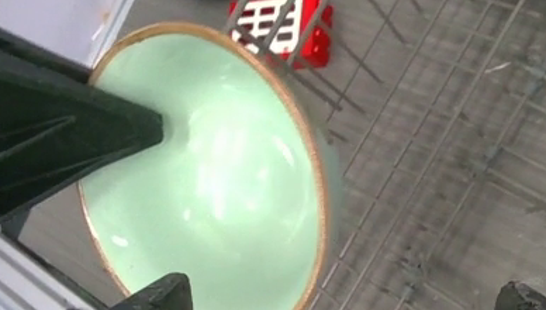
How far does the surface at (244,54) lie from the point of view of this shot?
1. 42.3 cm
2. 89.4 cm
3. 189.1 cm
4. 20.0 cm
4.
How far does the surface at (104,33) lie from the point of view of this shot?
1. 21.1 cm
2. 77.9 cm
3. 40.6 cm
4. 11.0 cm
2.
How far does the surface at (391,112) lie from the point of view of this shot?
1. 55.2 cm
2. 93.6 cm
1.
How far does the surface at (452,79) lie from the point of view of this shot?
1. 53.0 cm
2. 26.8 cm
1.
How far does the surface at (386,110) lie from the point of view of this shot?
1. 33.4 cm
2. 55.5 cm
2.
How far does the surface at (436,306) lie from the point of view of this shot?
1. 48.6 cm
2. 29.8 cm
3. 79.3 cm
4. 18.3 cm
1.
